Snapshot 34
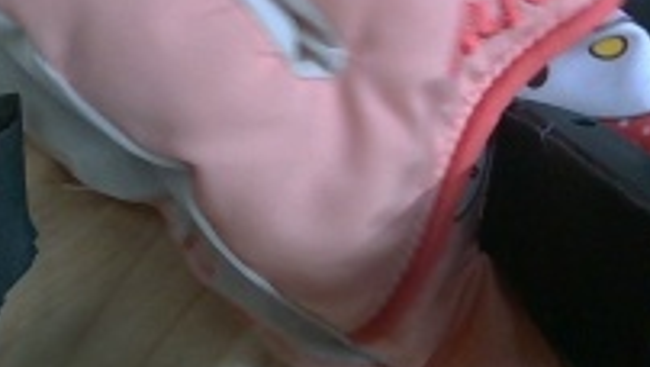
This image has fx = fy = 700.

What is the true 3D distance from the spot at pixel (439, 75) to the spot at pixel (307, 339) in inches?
roughly 1.5 inches

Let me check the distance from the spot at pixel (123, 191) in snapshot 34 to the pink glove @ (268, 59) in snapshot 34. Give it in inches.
Just about 1.4 inches.

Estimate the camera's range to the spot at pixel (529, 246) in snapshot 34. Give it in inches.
Approximately 3.4 inches.

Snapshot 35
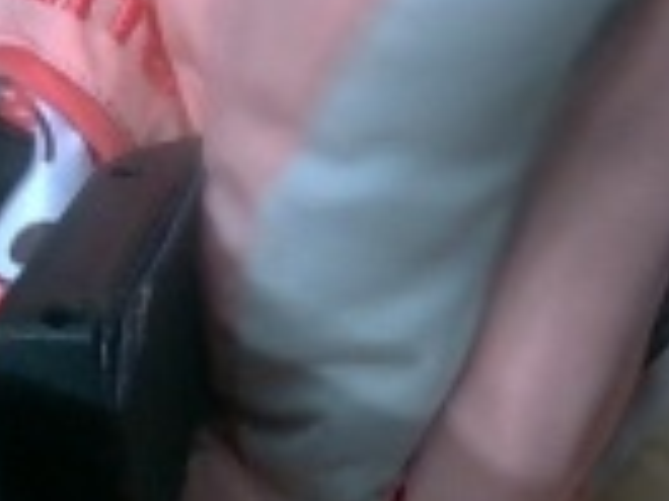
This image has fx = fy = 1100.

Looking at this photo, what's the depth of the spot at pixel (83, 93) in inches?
Approximately 3.8 inches.

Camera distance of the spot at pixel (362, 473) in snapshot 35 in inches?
Roughly 3.4 inches from the viewpoint.

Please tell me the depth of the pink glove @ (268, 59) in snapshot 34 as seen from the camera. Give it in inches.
About 3.1 inches from the camera.

